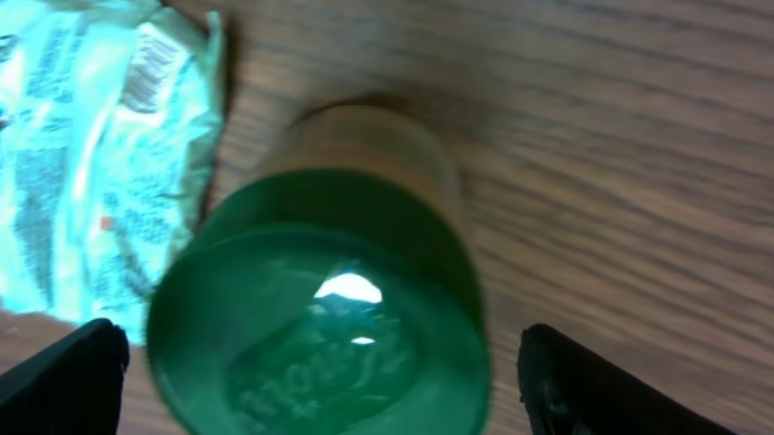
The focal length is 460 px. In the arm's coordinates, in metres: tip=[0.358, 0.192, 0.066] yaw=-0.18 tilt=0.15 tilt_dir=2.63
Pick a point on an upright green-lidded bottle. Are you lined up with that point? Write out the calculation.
Upright green-lidded bottle: at (322, 309)
Spot straight below the gripper: (330, 346)
Error right in the picture ≈ 0.001 m
Error up in the picture ≈ 0.022 m
Picture right, in the arm's axes = (cos(yaw), sin(yaw)) = (cos(-0.18), sin(-0.18)) = (0.984, -0.179)
Picture up, in the arm's axes = (-sin(yaw), cos(yaw)) = (0.179, 0.984)
Move = error right × picture right + error up × picture up = 0.001 × (0.984, -0.179) + 0.022 × (0.179, 0.984) = (0.005, 0.021) m
Target = tip + move = (0.358, 0.192) + (0.005, 0.021) = (0.363, 0.213) m
Distance to move = √(0.005² + 0.021²) = 0.022 m
Lined up (within 0.02 m)? 0.022 ≥ 0.02, so no
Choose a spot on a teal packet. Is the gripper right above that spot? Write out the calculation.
Teal packet: at (94, 165)
Spot straight below the gripper: (330, 346)
Error right in the picture ≈ -0.084 m
Error up in the picture ≈ 0.016 m
Picture right, in the arm's axes = (cos(yaw), sin(yaw)) = (cos(-0.18), sin(-0.18)) = (0.984, -0.179)
Picture up, in the arm's axes = (-sin(yaw), cos(yaw)) = (0.179, 0.984)
Move = error right × picture right + error up × picture up = -0.084 × (0.984, -0.179) + 0.016 × (0.179, 0.984) = (-0.080, 0.031) m
Target = tip + move = (0.358, 0.192) + (-0.080, 0.031) = (0.278, 0.223) m
Distance to move = √((-0.080)² + 0.031²) = 0.086 m
Lined up (within 0.02 m)? 0.086 ≥ 0.02, so no
